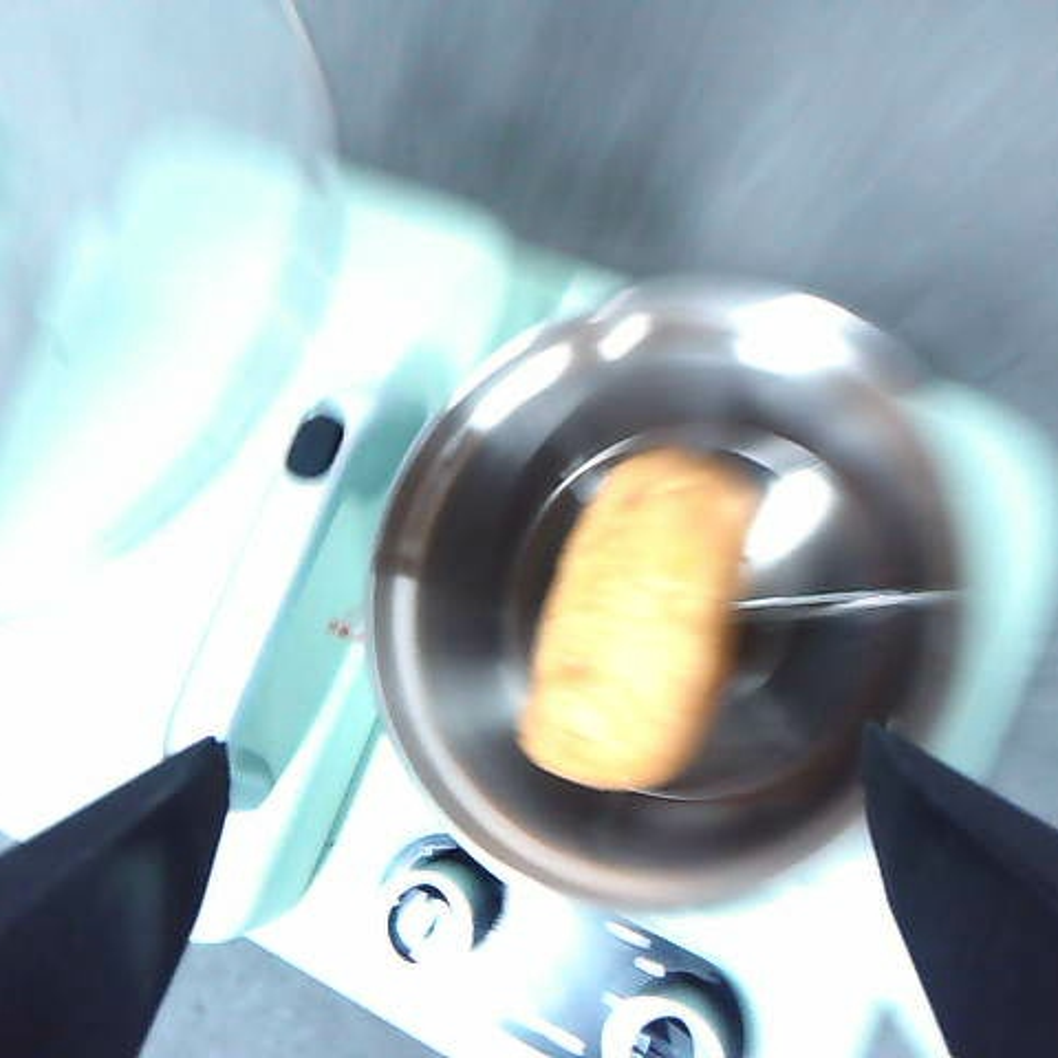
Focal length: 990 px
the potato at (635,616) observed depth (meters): 0.254
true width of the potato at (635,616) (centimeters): 5.2
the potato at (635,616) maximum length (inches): 3.6
